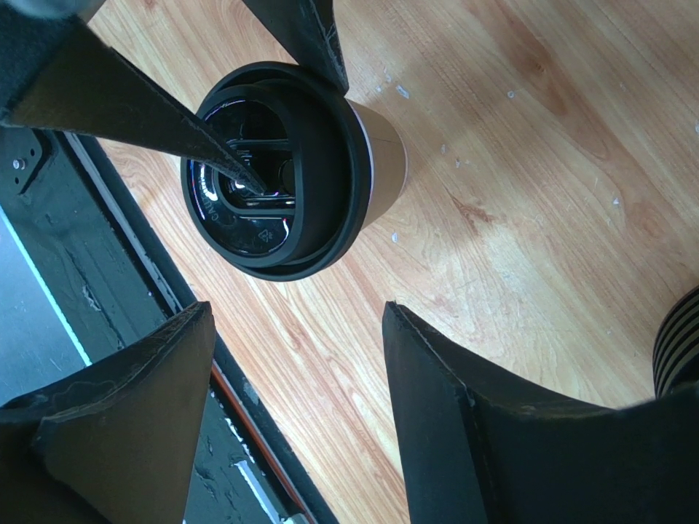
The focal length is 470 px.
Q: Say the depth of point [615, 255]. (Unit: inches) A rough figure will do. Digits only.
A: 9
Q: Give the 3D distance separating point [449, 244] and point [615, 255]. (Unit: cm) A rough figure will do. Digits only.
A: 8
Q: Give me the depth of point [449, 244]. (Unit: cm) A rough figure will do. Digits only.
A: 26
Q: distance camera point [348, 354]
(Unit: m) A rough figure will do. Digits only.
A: 0.30
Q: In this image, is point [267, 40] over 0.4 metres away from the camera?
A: no
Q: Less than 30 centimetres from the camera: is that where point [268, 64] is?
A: yes
